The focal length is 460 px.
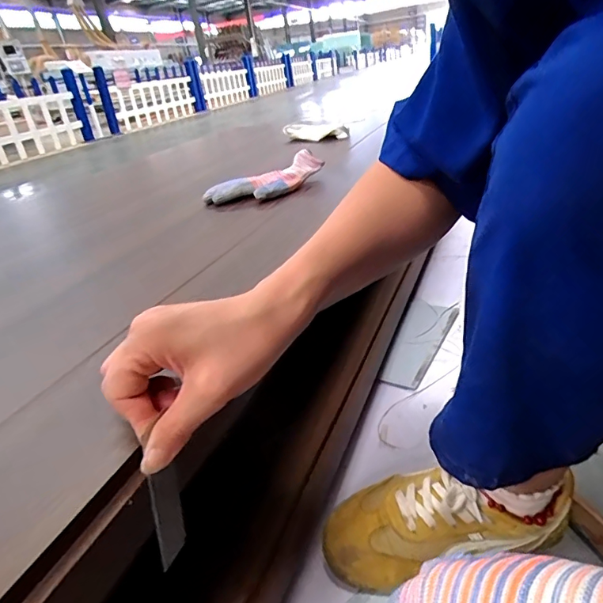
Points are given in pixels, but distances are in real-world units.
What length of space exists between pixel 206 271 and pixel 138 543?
28.0 cm

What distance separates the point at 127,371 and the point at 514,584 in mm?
203

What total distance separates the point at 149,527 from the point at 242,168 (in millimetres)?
911

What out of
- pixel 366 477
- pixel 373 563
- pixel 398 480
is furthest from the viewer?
pixel 366 477

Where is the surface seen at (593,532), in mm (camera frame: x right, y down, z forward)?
(383, 302, 595)

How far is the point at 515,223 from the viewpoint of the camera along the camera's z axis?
0.669 ft

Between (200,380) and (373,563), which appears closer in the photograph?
(200,380)

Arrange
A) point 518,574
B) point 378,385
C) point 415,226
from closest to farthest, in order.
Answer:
point 518,574, point 415,226, point 378,385

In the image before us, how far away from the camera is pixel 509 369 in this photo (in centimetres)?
24.5

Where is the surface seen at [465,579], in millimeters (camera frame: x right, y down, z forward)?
(63, 106, 177)

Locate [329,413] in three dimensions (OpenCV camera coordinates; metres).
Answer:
(0.032, 0.127, 0.525)

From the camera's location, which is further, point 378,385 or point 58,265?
point 378,385

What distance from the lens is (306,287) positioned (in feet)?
0.96

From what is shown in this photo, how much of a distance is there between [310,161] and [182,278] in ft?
1.23

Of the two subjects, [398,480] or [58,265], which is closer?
[398,480]

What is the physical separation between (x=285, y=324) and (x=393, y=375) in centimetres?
43.3

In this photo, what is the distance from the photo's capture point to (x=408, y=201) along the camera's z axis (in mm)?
348

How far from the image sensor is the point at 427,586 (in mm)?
184

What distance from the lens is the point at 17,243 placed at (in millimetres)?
736

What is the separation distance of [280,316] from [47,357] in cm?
23.6

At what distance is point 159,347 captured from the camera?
10.02 inches

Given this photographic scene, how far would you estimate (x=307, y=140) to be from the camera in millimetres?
1168

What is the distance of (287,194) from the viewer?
0.72m
